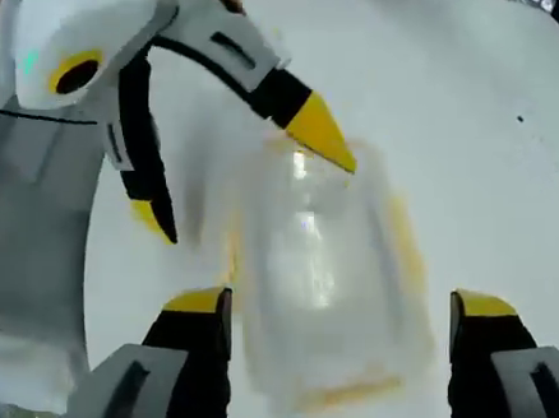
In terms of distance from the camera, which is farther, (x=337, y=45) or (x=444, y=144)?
(x=337, y=45)

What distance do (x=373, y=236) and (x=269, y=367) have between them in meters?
0.146

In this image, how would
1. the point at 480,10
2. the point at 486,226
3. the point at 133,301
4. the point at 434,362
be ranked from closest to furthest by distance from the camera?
the point at 434,362, the point at 486,226, the point at 133,301, the point at 480,10

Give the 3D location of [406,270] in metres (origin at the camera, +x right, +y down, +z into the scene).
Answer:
(0.105, 0.056, 0.209)

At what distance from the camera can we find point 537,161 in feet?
0.706

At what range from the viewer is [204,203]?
269 millimetres

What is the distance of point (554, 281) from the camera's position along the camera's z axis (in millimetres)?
162

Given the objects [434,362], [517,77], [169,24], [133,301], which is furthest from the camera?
[517,77]

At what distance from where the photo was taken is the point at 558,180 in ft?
0.653

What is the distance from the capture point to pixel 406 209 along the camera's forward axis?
23.0 cm

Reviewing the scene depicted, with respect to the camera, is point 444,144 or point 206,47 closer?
point 206,47

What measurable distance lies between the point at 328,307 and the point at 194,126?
0.837ft

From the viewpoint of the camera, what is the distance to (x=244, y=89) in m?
0.115

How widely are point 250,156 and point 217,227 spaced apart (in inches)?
3.29

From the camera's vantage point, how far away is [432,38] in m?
0.330

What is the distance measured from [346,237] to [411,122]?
6.12 inches

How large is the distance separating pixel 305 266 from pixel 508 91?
1.257ft

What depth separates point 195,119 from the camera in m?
0.321

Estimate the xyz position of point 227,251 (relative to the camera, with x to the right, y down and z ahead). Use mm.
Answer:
(-48, 40, 245)

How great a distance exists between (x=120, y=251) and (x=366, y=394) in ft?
0.903

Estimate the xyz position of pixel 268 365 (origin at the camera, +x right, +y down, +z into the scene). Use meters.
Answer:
(-0.015, 0.130, 0.199)

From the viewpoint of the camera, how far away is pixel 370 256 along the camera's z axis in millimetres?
220
